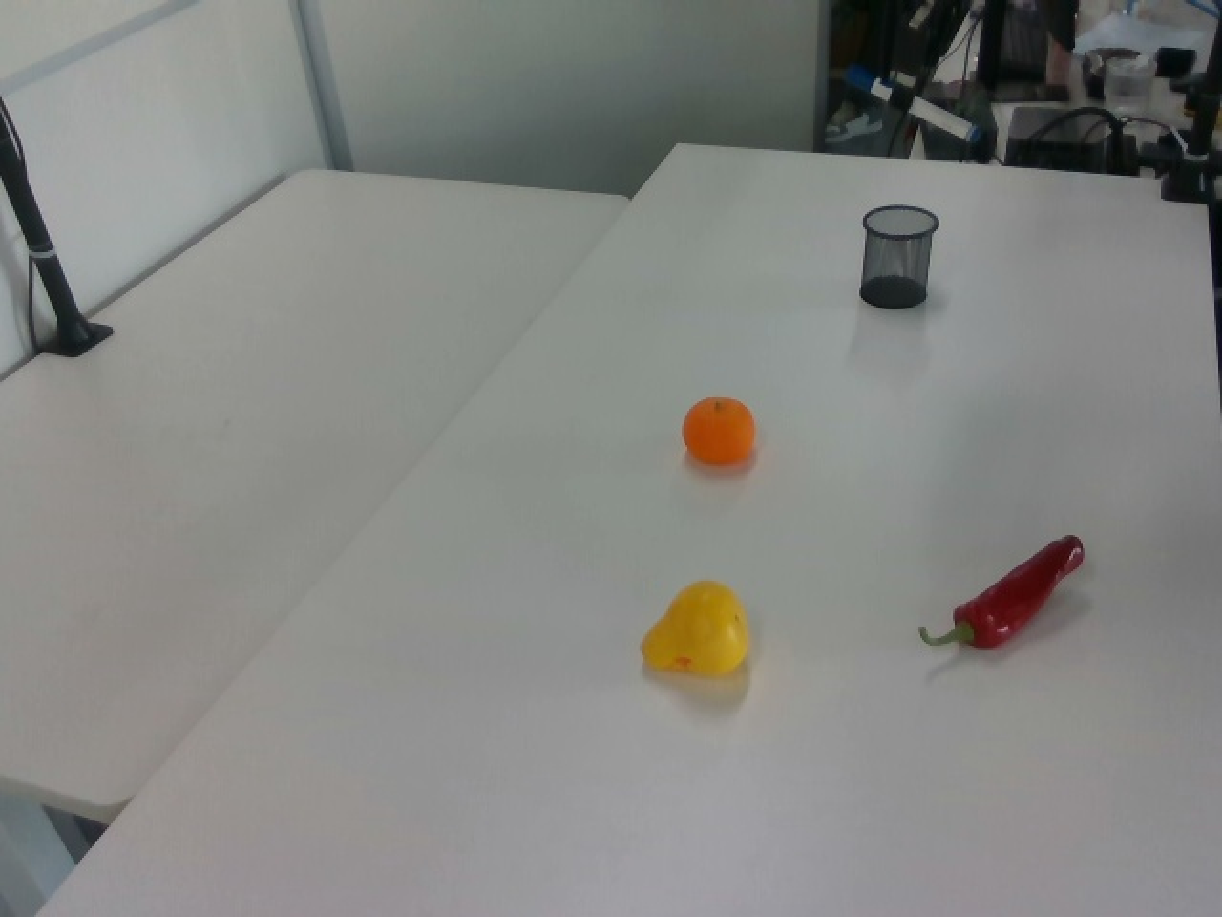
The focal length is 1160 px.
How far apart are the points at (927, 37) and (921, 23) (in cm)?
1.3
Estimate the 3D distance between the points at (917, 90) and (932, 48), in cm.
4.4
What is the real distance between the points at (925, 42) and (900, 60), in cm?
3.9
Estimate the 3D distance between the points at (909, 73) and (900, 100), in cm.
2.8
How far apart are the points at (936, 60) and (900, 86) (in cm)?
4.2
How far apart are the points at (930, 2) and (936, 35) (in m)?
0.035
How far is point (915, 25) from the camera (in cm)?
102.5
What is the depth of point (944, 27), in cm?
105.4
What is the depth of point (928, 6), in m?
1.032
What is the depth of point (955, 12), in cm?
104.3
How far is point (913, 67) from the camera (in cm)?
106.9
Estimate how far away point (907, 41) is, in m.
1.041
